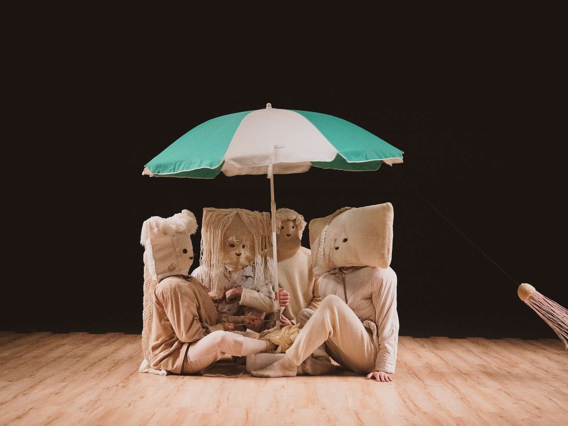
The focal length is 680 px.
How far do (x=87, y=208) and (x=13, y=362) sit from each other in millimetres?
2039

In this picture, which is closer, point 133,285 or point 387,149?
point 387,149

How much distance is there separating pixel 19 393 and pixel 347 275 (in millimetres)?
1998

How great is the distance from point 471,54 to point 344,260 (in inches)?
106

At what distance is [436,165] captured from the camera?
6.05m

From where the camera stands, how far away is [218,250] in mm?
4326

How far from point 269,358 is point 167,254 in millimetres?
887

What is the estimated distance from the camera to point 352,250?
13.6 feet

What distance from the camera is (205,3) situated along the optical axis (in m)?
5.89

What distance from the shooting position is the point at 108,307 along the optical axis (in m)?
6.82

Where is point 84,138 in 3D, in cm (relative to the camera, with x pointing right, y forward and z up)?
(-180, 617, 67)

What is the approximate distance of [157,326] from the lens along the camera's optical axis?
13.5 feet

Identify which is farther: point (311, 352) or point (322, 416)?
point (311, 352)

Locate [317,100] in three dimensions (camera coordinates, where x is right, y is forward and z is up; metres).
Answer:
(0.30, 6.01, 0.99)

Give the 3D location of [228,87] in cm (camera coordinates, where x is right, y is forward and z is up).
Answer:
(-49, 603, 110)

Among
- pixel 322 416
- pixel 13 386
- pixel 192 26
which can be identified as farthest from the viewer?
pixel 192 26

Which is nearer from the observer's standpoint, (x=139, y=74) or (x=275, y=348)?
(x=275, y=348)

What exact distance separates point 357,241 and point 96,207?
3.05 m

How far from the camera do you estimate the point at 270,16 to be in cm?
588

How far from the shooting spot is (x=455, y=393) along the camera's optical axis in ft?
12.1

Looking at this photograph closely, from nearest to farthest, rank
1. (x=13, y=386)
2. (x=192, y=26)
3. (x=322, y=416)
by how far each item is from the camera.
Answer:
1. (x=322, y=416)
2. (x=13, y=386)
3. (x=192, y=26)

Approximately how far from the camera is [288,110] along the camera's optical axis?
4.25m

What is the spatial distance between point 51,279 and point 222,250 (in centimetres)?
295
